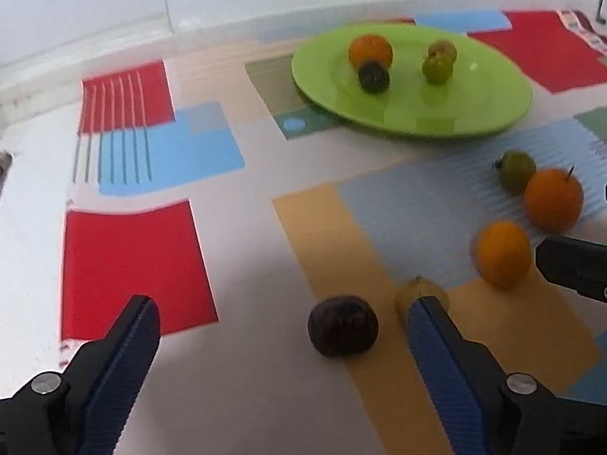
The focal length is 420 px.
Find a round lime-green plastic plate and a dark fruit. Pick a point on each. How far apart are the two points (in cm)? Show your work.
Round lime-green plastic plate: at (488, 93), depth: about 33.3 cm
Dark fruit: at (342, 324), depth: about 16.9 cm
Offset across the image: about 21.6 cm
Depth offset = 33.3 - 16.9 = 16.4 cm
Distance = sqrt(offset across the image^2 + depth offset^2) = sqrt(21.6^2 + 16.4^2) = 27.1 cm
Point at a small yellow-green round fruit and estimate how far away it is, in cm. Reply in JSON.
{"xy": [514, 166], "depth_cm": 24.1}
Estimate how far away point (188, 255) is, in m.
0.23
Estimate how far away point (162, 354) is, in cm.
18.6
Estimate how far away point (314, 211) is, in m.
0.25
